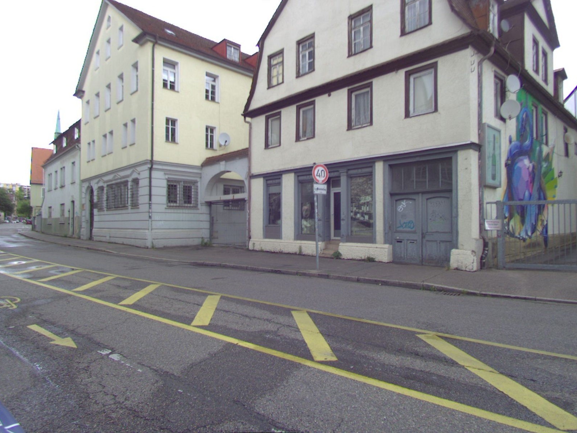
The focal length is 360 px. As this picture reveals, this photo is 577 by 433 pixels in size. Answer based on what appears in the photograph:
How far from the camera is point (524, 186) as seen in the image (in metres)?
14.2

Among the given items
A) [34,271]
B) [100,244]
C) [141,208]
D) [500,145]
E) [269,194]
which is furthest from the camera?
[100,244]

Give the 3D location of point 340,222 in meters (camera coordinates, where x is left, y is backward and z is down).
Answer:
(-1.98, -13.85, 0.24)

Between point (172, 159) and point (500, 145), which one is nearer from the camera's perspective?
point (500, 145)

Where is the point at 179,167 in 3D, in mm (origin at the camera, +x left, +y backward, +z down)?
(6146, -19825, -2647)

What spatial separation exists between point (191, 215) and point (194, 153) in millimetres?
3476

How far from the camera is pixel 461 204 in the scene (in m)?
11.0

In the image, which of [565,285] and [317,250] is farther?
[317,250]

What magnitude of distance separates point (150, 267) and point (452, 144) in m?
10.4

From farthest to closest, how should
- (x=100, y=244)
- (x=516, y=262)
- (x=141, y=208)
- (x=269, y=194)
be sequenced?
1. (x=100, y=244)
2. (x=141, y=208)
3. (x=269, y=194)
4. (x=516, y=262)

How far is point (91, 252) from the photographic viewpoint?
17.9m

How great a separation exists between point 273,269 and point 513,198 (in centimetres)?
890

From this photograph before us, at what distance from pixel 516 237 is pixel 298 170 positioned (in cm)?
836

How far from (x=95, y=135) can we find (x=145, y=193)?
359 inches

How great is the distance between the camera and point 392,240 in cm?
1267

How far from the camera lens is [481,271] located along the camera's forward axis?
1061 centimetres

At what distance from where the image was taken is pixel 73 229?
1135 inches

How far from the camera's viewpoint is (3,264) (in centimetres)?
1206

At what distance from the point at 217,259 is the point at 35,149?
190ft

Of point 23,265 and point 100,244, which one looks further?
point 100,244

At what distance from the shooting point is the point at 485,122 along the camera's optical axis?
1129 cm

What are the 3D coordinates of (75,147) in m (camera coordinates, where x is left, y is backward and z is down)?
(16.48, -26.91, -5.16)

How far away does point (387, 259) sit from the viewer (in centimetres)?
1246
